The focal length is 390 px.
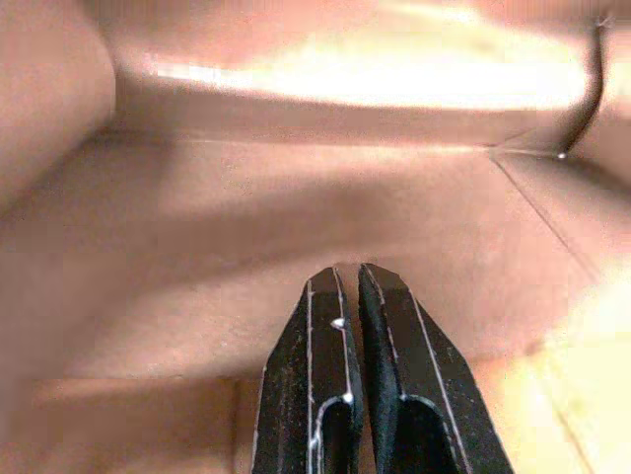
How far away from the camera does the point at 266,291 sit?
98mm

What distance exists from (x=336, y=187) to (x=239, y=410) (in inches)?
2.94

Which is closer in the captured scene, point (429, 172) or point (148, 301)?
point (148, 301)

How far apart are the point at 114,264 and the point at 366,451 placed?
0.243 feet

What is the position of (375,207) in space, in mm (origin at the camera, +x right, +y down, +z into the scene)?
(21, -9, 126)

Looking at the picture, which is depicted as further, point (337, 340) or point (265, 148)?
point (265, 148)

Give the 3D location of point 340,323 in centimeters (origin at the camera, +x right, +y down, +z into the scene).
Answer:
(0.6, 1.6, 7.2)

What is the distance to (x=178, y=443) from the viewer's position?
7.8 cm

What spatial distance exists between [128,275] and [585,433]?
0.117 metres

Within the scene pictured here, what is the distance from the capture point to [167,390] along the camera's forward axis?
0.082 m

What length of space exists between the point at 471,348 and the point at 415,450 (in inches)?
1.75

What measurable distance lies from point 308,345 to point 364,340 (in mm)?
18

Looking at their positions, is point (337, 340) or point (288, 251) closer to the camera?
point (337, 340)

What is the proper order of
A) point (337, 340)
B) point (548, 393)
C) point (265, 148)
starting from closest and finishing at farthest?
point (337, 340)
point (548, 393)
point (265, 148)

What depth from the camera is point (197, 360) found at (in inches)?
3.37

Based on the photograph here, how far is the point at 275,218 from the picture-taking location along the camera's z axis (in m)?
0.114

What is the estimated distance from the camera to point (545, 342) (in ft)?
0.338

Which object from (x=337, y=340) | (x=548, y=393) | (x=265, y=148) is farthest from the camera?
(x=265, y=148)

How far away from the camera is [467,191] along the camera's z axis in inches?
5.42

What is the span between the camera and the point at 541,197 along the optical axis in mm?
140

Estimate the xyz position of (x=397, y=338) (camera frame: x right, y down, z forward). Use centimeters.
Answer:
(1.6, 1.8, 6.8)

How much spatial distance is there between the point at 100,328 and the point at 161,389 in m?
0.020

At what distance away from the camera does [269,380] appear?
66mm
